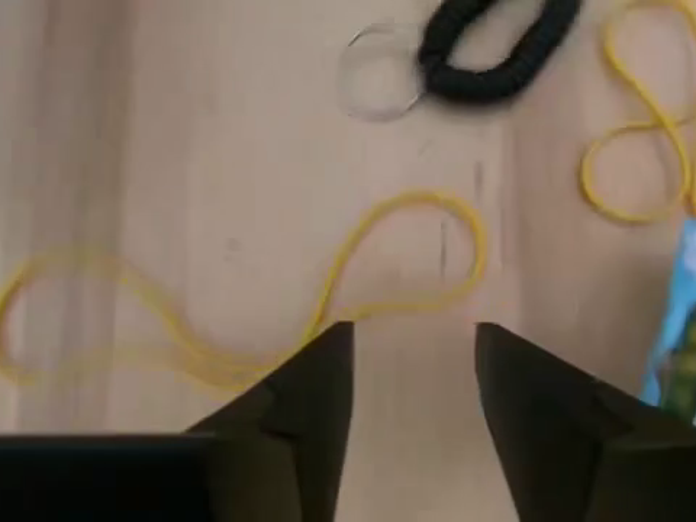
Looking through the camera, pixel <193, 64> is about 140 millimetres away.
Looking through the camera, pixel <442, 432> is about 124 millimetres away.
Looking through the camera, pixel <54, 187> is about 140 millimetres away.
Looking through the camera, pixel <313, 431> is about 67 millimetres away.
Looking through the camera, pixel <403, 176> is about 132 millimetres away.
